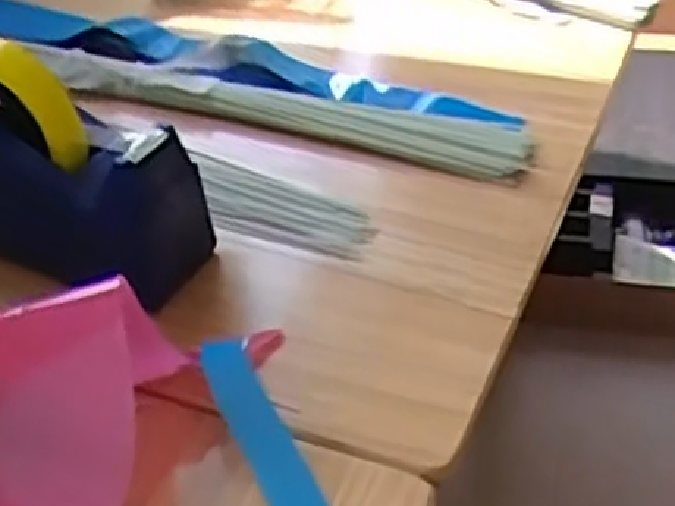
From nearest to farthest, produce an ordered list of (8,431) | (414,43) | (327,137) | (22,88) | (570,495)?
(8,431)
(22,88)
(327,137)
(414,43)
(570,495)

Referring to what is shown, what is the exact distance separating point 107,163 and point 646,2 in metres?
0.45

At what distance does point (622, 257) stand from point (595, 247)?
36 millimetres

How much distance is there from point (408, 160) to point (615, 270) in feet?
2.18

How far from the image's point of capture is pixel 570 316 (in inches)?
50.56

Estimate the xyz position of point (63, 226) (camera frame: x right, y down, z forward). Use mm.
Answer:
(-156, -15, 611)

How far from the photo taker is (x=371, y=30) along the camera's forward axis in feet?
3.22

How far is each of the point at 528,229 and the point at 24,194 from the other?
302 mm

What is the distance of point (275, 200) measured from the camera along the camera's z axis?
697 mm

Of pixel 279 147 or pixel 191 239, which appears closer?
pixel 191 239

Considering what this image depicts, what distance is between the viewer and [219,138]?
29.69 inches

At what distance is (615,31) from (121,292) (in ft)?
1.62

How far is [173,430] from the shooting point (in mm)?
586

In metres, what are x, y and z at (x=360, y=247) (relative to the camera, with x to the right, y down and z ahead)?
(0.014, -0.004, 0.654)

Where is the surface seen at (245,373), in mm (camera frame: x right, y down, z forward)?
(-45, 59, 525)

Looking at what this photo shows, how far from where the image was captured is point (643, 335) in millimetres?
1262

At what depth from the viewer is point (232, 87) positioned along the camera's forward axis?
0.78 meters

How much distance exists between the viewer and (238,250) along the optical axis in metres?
0.66

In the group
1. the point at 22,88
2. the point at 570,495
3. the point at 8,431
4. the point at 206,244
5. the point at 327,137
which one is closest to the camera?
the point at 8,431

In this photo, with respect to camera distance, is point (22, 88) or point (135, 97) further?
point (135, 97)

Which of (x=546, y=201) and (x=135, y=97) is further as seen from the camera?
(x=135, y=97)

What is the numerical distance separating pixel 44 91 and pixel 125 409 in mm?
193

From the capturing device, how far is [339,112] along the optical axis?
2.423ft
